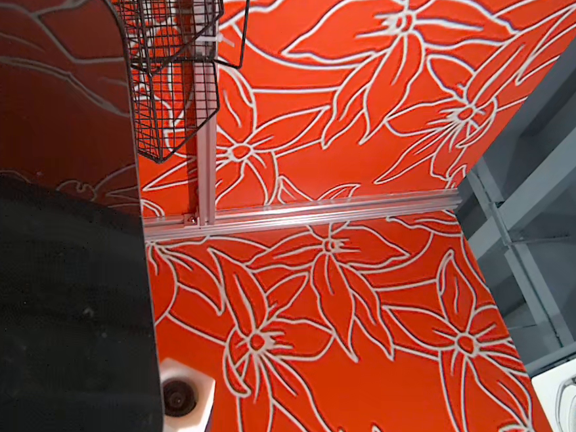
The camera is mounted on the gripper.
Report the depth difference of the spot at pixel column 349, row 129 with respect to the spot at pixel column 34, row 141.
Looks like 0.667 m.
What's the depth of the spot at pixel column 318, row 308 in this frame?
It's 0.836 m away.
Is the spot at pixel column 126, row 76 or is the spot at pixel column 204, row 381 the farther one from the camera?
That would be the spot at pixel column 204, row 381.
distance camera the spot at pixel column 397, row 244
It's 0.935 m away.
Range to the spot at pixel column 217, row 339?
The camera is 0.774 m from the spot at pixel column 217, row 339.
